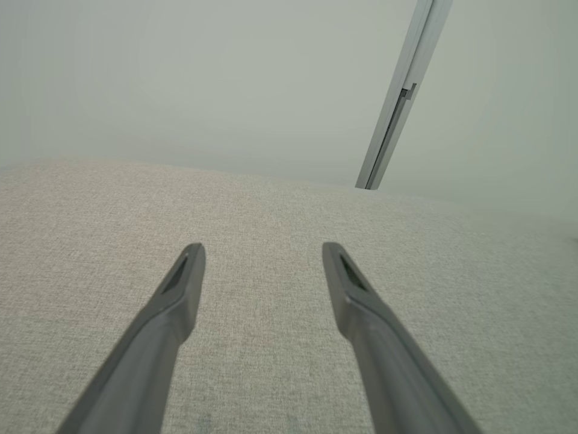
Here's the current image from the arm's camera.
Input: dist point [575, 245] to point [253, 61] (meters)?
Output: 0.644 meters
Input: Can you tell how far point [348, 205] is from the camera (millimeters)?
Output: 402 millimeters
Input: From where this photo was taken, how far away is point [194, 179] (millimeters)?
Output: 404 millimeters
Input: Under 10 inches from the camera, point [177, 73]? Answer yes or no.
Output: no
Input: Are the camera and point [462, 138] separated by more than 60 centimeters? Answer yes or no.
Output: yes
